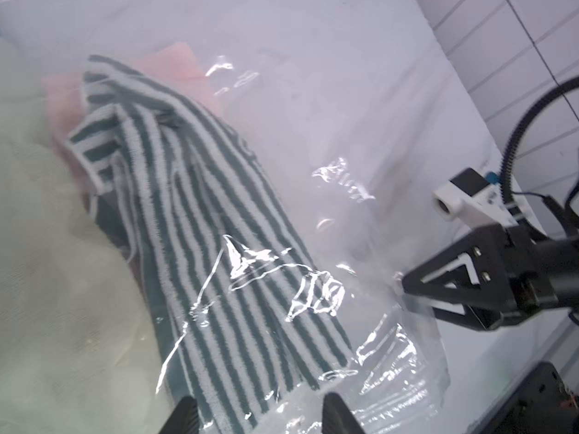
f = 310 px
gripper lateral delta to the pink towel located at [173, 64] ... Left 78 mm
TCP approach offset of the pink towel located at [173, 64] ... 318 mm
Image-frame vertical shift to point the fingers at the pink towel located at [173, 64] ... Up
